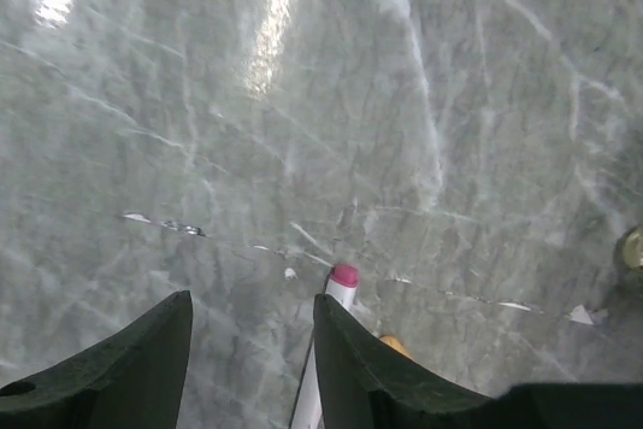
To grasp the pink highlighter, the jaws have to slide right.
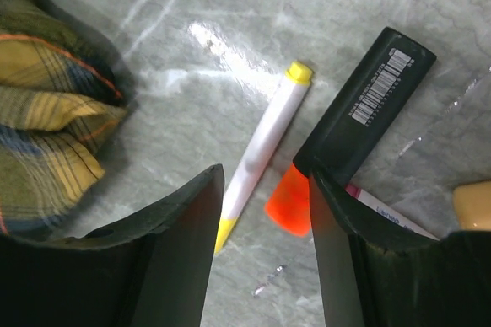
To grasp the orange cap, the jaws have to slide right.
